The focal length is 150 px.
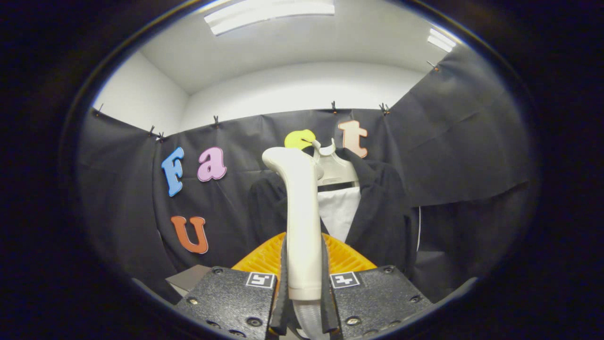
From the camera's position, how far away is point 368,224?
0.889ft

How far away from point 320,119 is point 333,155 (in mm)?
652

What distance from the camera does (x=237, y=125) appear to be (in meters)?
0.834

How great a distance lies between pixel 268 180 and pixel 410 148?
850 mm

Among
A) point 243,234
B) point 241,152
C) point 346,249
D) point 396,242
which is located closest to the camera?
point 346,249

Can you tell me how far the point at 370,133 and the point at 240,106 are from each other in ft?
3.082

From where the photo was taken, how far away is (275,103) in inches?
36.80

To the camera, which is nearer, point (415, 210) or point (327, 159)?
point (327, 159)

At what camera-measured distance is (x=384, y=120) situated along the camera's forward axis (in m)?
0.987

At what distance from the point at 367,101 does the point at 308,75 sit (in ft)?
1.848

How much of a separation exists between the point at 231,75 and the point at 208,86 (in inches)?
10.97

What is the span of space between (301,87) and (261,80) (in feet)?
1.272

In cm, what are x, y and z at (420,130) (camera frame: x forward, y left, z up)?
(63.4, -63.7, 26.8)

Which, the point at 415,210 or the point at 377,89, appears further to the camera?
the point at 377,89

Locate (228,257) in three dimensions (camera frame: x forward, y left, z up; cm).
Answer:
(64.6, 44.3, -56.0)

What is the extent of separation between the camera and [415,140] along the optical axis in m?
0.694

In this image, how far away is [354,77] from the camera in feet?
3.487

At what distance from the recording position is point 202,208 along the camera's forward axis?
69.9 centimetres

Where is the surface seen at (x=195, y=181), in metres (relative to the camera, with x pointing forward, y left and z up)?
(0.728, 0.664, -0.062)

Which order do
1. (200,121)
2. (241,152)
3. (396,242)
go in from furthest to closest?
1. (200,121)
2. (241,152)
3. (396,242)

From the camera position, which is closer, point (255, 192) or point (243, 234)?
point (255, 192)

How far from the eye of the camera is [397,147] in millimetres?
894

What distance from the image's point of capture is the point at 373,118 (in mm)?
982
